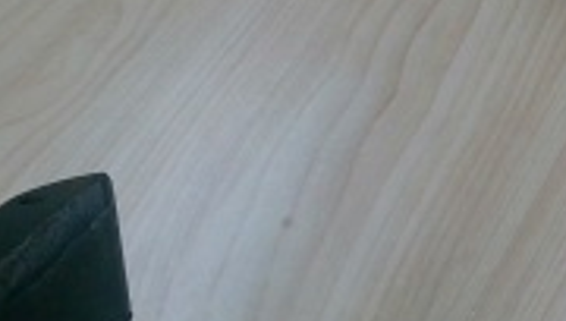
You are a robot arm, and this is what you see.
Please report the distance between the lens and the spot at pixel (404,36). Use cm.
29.5 centimetres.

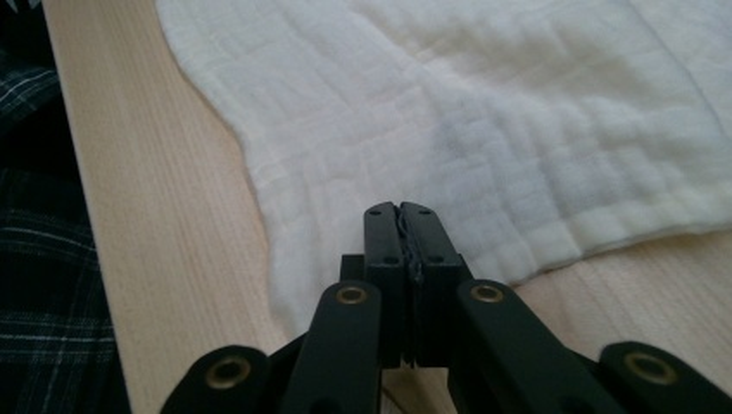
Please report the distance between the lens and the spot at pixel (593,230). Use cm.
11.0 centimetres.

